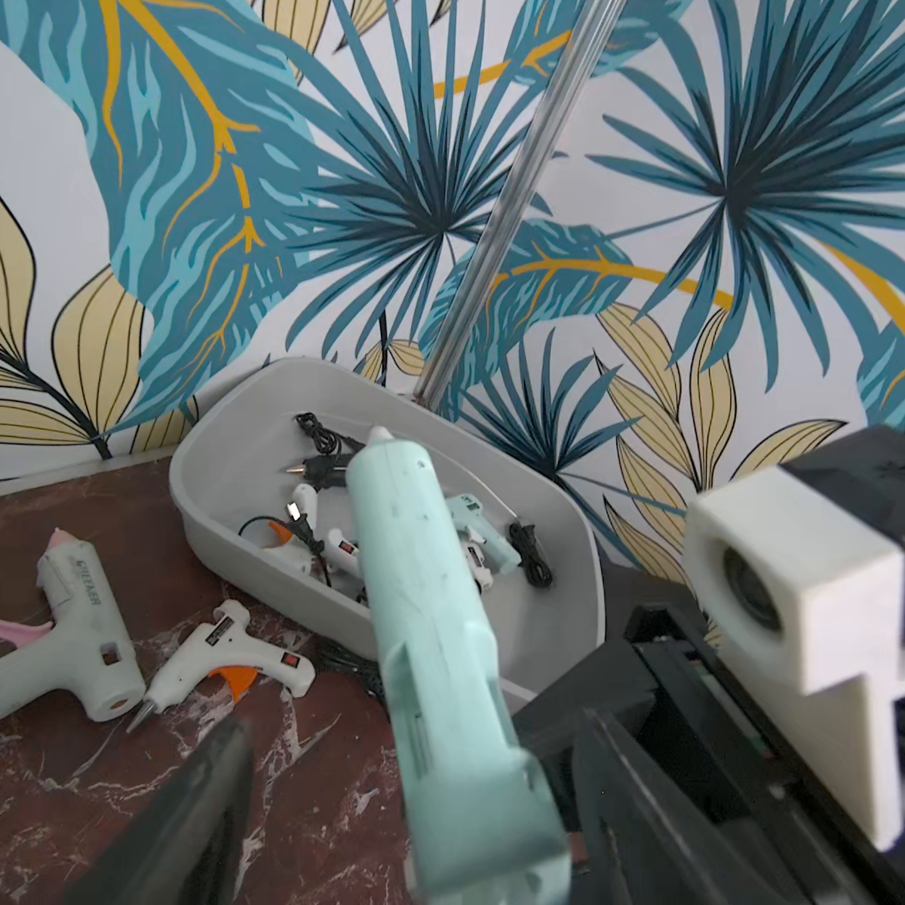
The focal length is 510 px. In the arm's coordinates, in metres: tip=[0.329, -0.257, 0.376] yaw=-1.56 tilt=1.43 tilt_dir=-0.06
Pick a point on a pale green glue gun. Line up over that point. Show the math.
Pale green glue gun: at (486, 834)
Going straight down, the gripper lands at: (413, 737)
Error right in the image ≈ 0.009 m
Error up in the image ≈ -0.017 m
Image right, in the arm's axes = (cos(yaw), sin(yaw)) = (cos(-1.56), sin(-1.56)) = (0.011, -1.000)
Image up, in the arm's axes = (-sin(yaw), cos(yaw)) = (1.000, 0.011)
Move = error right * image right + error up * image up = 0.009 * (0.011, -1.000) + (-0.017) * (1.000, 0.011) = (-0.017, -0.009) m
New position = tip + move = (0.329, -0.257) + (-0.017, -0.009) = (0.312, -0.266) m
Distance to move = sqrt((-0.017)^2 + (-0.009)^2) = 0.019 m
Already lined up (within 0.02 m)? 0.019 < 0.02, so yes
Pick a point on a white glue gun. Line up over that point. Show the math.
White glue gun: at (75, 654)
Going straight down, the gripper lands at: (413, 737)
Error right in the image ≈ -0.135 m
Error up in the image ≈ 0.173 m
Image right, in the arm's axes = (cos(yaw), sin(yaw)) = (cos(-1.56), sin(-1.56)) = (0.011, -1.000)
Image up, in the arm's axes = (-sin(yaw), cos(yaw)) = (1.000, 0.011)
Move = error right * image right + error up * image up = -0.135 * (0.011, -1.000) + 0.173 * (1.000, 0.011) = (0.172, 0.137) m
New position = tip + move = (0.329, -0.257) + (0.172, 0.137) = (0.501, -0.120) m
Distance to move = sqrt(0.172^2 + 0.137^2) = 0.220 m
Already lined up (within 0.02 m)? 0.220 >= 0.02, so no
